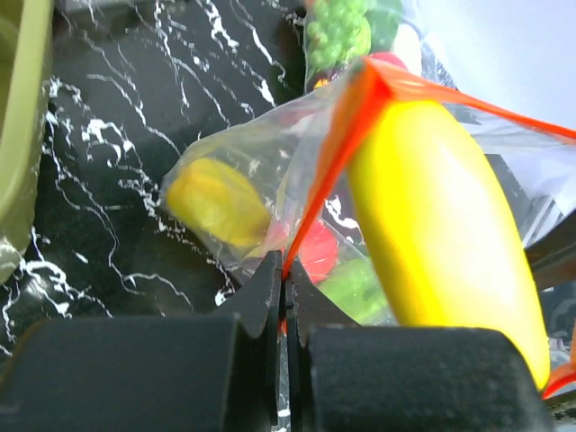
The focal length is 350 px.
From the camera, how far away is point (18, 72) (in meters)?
0.136

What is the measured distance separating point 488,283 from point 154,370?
79 mm

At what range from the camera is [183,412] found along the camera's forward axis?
3.0 cm

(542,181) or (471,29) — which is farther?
(542,181)

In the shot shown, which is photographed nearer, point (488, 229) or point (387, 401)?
point (387, 401)

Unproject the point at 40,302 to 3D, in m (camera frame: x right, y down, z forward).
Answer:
(-0.184, 0.062, 0.256)

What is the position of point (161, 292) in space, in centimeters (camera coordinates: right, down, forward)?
(-10.9, 6.2, 29.8)

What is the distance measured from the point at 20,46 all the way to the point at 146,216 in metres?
0.183

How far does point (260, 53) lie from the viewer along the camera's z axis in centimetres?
42.8

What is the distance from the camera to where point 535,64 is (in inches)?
23.09

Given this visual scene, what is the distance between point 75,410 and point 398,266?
0.242 ft

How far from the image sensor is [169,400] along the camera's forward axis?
0.030 metres

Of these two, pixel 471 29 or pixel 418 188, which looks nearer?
pixel 418 188

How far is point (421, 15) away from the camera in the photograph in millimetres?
649

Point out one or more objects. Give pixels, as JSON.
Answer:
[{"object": "orange zip strip", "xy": [328, 171]}]

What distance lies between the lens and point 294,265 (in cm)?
13.1

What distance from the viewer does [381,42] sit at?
454mm

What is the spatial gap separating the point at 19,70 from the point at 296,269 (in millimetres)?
134
